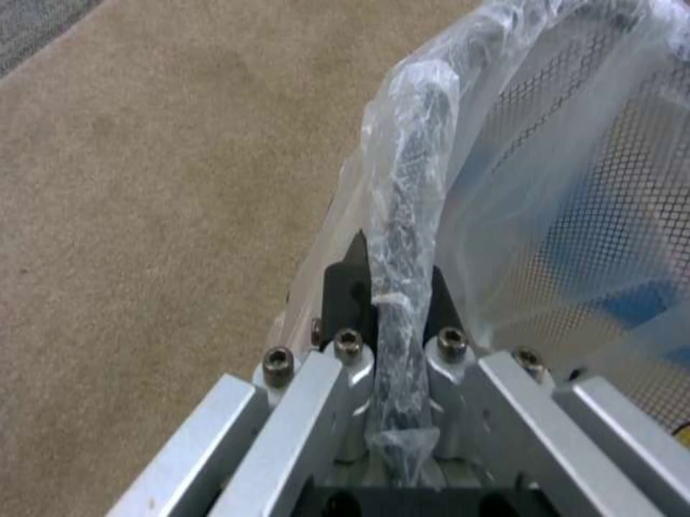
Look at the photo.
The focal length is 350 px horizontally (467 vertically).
### How much more remote from the camera is the point at (x=140, y=131) than the trash bin @ (x=575, y=179), in inches? Don't use digits.
nine inches

### Please identify which of the point at (x=607, y=301) and the point at (x=543, y=159) is nearest the camera.
the point at (x=543, y=159)

### Estimate the camera's range to the point at (x=572, y=312). Answer in inches. Don't use digits.
nine inches

### How far is the point at (x=380, y=286) from where the picture was taken, in inches? Don't use digits.
four inches

